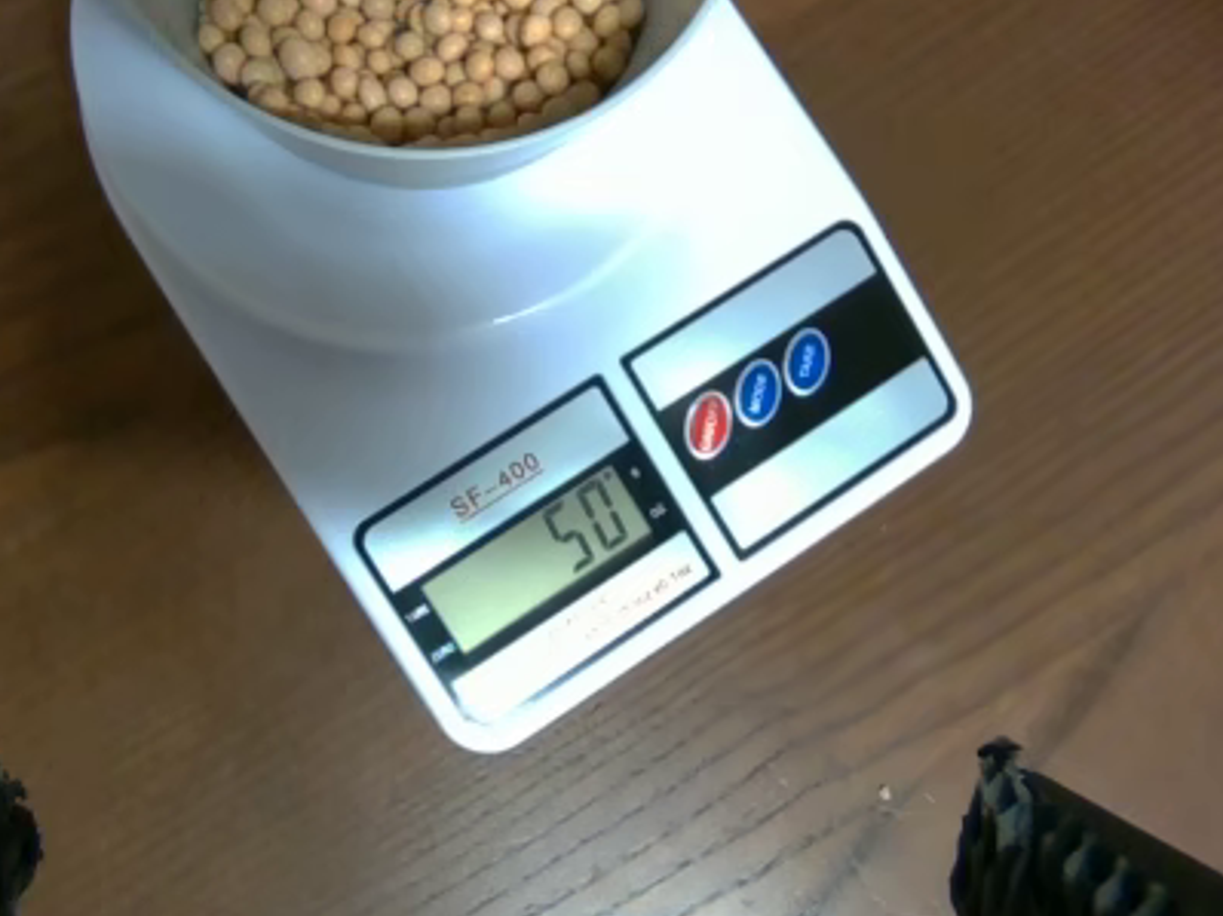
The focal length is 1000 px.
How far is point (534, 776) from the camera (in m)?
0.238
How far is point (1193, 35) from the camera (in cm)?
27.4
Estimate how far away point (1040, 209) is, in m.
0.265
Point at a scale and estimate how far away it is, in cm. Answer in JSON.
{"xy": [801, 182], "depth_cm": 23.7}
